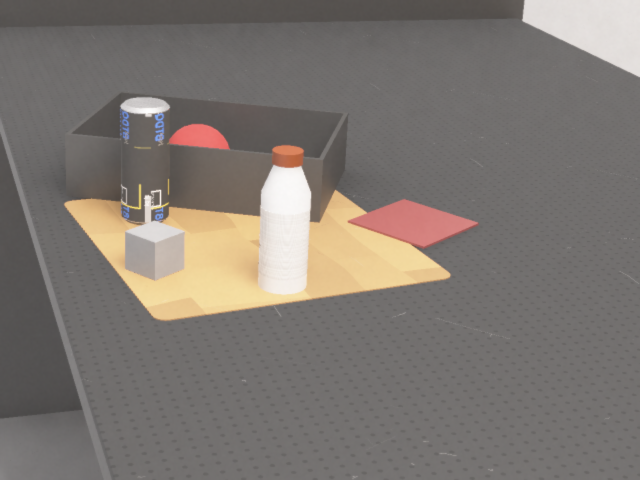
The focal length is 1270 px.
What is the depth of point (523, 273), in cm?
134.3
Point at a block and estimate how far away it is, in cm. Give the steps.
Pixel: (154, 250)
Endpoints: (125, 251), (184, 251)
Size in the image = 184 − 125 = 59 px
Real size ≈ 5.9 cm
Distance = focal length × real size / size in the image = 1270 × 5.9 / 59 = 127.0 cm
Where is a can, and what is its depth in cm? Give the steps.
Pixel: (145, 160)
Endpoints: (121, 161), (168, 161)
Size in the image = 168 − 121 = 47 px
Real size ≈ 5.1 cm
Distance = focal length × real size / size in the image = 1270 × 5.1 / 47 = 137.8 cm
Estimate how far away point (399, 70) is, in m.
2.14
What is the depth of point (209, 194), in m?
1.46
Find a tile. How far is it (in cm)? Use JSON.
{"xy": [413, 223], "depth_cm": 145.4}
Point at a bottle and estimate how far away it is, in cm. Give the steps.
Pixel: (284, 224)
Endpoints: (281, 293), (288, 146)
Size in the image = √((288 − 281)² + (293 − 146)²) = 147 px
Real size ≈ 14.6 cm
Distance = focal length × real size / size in the image = 1270 × 14.6 / 147 = 126.1 cm
